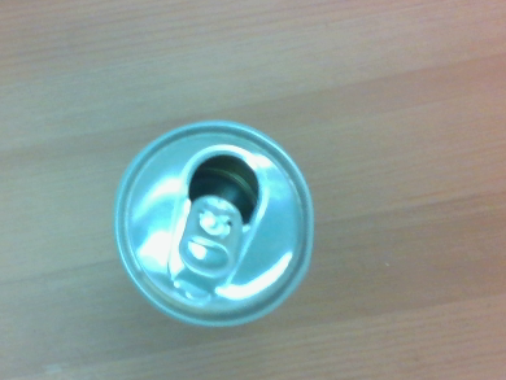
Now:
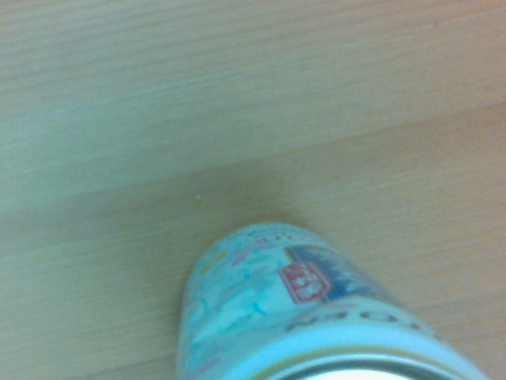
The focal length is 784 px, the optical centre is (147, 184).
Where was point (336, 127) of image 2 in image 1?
[257, 94]
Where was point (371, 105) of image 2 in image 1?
[282, 79]
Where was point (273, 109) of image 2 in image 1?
[213, 80]
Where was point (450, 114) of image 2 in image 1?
[337, 87]
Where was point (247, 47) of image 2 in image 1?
[196, 36]
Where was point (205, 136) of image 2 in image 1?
[165, 97]
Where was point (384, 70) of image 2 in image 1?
[291, 55]
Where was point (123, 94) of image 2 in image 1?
[109, 65]
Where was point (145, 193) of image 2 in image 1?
[122, 136]
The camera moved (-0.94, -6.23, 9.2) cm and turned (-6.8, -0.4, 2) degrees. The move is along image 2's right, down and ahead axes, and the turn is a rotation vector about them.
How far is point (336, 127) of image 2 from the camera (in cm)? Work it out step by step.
In image 1: (257, 94)
Lens distortion: small
Corrected for the turn = (257, 94) rotated by (6.8, 0.4, -2) degrees = (260, -6)
Parallax in y = -6 − 127 = -133 px
Pixels from centre = -6 − 184 = -190 px
Depth = (focal length × move down − pixels from centre × move ahead) ÷ parallax = (784 × (-6.23) − (-190) × 9.2) ÷ (-133) = (-4884.32 − (-1748)) ÷ (-133) = -3136.32 ÷ (-133) = 23.6 cm
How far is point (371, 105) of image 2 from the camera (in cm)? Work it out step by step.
In image 1: (282, 79)
Lens distortion: small
Corrected for the turn = (282, 79) rotated by (6.8, 0.4, -2) degrees = (285, -23)
Parallax in y = -23 − 105 = -128 px
Pixels from centre = -23 − 184 = -207 px
Depth = (focal length × move down − pixels from centre × move ahead) ÷ parallax = (784 × (-6.23) − (-207) × 9.2) ÷ (-128) = (-4884.32 − (-1904.4)) ÷ (-128) = -2979.92 ÷ (-128) = 23.3 cm
